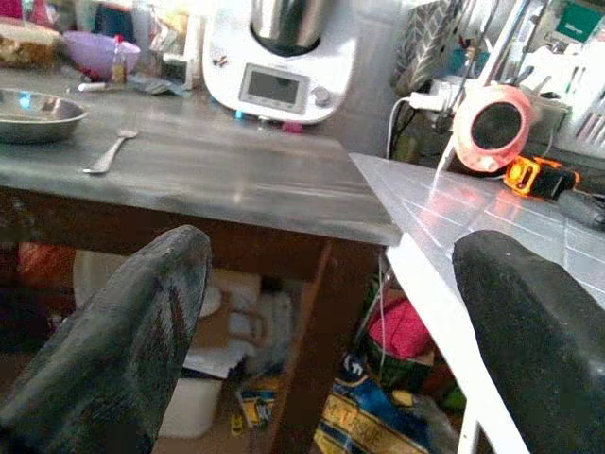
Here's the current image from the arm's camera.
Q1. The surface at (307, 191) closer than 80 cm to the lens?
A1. yes

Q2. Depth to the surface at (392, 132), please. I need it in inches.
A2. ~37.9 in

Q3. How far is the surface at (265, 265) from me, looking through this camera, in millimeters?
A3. ~427 mm

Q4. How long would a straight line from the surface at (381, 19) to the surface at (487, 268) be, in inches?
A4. ~38.3 in

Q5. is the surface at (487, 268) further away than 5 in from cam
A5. no

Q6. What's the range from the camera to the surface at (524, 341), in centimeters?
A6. ~7.1 cm

